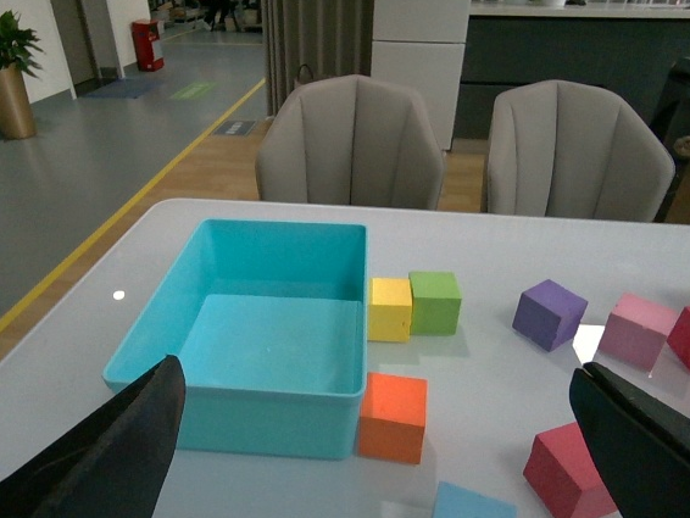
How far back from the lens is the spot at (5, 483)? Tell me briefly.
It's about 6.3 cm away.

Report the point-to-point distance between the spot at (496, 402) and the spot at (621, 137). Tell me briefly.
About 83.4 cm, straight-line.

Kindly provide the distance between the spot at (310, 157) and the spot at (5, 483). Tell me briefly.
It's about 114.6 cm.

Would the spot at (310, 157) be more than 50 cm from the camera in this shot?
yes

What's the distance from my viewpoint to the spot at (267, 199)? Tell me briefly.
The spot at (267, 199) sits about 117.4 cm away.

